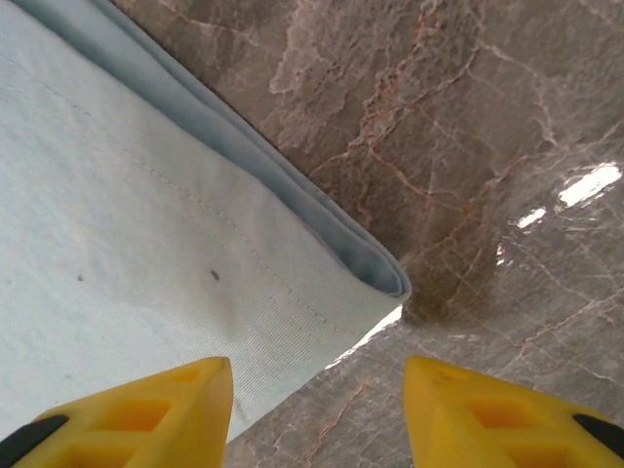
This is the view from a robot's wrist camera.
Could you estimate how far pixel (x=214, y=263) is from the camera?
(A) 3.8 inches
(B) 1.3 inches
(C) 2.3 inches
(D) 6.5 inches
A
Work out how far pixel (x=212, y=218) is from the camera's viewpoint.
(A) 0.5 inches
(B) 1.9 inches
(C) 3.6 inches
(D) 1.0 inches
C
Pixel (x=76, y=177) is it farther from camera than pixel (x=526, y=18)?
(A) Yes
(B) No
A
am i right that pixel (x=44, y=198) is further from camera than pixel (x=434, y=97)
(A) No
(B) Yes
B
